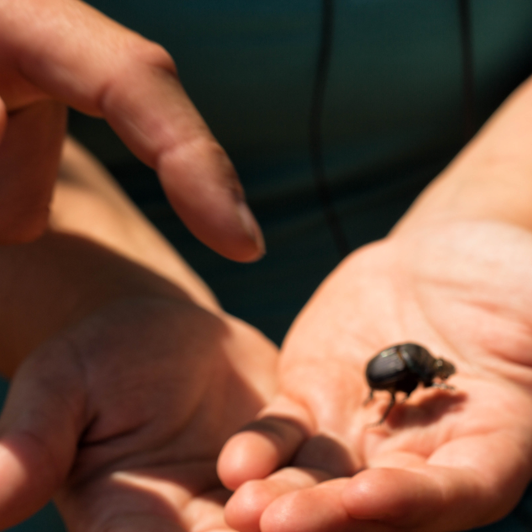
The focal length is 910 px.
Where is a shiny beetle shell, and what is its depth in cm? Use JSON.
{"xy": [404, 371], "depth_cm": 21.2}
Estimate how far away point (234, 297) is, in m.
0.29
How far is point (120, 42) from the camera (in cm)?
16.2
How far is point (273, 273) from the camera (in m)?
0.28
